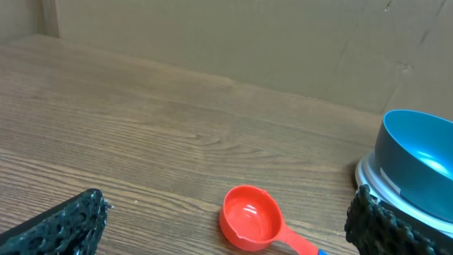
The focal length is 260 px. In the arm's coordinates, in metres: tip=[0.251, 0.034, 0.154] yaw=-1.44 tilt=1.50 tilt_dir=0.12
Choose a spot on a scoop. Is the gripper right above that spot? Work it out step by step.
Scoop: pixel (254, 226)
Where the gripper would land: below the picture
Gap right in the picture: about 0.056 m
Gap up in the picture: about 0.107 m
Picture right, in the arm's axes = (cos(yaw), sin(yaw)) = (cos(-1.44), sin(-1.44)) = (0.130, -0.991)
Picture up, in the arm's axes = (-sin(yaw), cos(yaw)) = (0.991, 0.130)
Move = gap right * picture right + gap up * picture up = 0.056 * (0.130, -0.991) + 0.107 * (0.991, 0.130) = (0.113, -0.042) m
Goal = tip + move = (0.251, 0.034) + (0.113, -0.042) = (0.364, -0.008) m
Distance to move = sqrt(0.113^2 + (-0.042)^2) = 0.121 m
Lined up (within 0.02 m)? 0.121 >= 0.02, so no
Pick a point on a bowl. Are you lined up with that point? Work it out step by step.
Bowl: pixel (428, 148)
Where the gripper would land: below the picture
Gap right in the picture: about 0.321 m
Gap up in the picture: about 0.241 m
Picture right, in the arm's axes = (cos(yaw), sin(yaw)) = (cos(-1.44), sin(-1.44)) = (0.130, -0.991)
Picture up, in the arm's axes = (-sin(yaw), cos(yaw)) = (0.991, 0.130)
Move = gap right * picture right + gap up * picture up = 0.321 * (0.130, -0.991) + 0.241 * (0.991, 0.130) = (0.281, -0.287) m
Goal = tip + move = (0.251, 0.034) + (0.281, -0.287) = (0.532, -0.253) m
Distance to move = sqrt(0.281^2 + (-0.287)^2) = 0.402 m
Lined up (within 0.02 m)? 0.402 >= 0.02, so no
